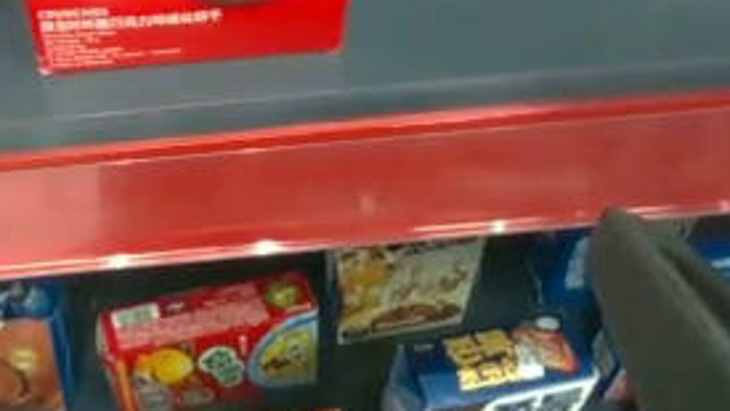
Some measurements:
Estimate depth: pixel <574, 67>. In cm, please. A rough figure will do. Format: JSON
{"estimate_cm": 29}

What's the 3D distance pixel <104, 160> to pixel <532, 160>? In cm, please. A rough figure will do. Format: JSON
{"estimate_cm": 13}

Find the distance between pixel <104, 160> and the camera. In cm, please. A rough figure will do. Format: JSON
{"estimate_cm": 25}

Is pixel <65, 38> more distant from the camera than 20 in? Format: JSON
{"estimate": false}

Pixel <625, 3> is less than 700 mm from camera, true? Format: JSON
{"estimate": true}

